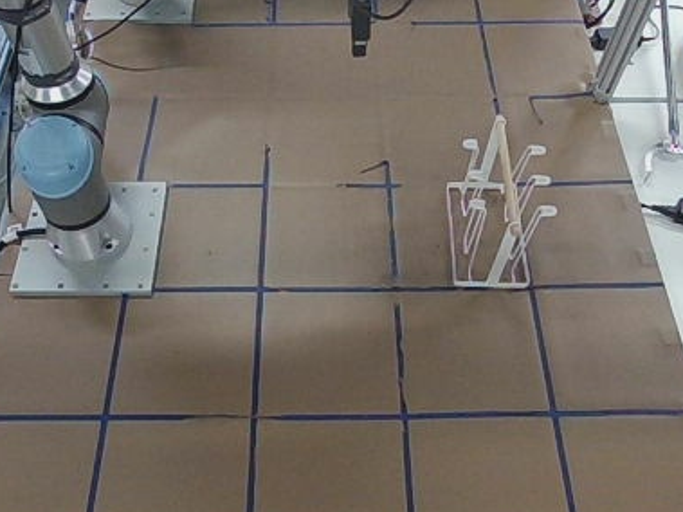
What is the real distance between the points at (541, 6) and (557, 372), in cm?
95.6
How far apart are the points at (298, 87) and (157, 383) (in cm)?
72.9
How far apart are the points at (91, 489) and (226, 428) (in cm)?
22.0
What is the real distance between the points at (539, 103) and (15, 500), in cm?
123.7
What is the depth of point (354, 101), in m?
1.409
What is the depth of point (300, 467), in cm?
102.2
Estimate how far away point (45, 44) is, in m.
0.993
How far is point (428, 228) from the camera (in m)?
1.246
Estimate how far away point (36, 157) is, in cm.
102.4
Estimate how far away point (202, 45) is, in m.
1.505
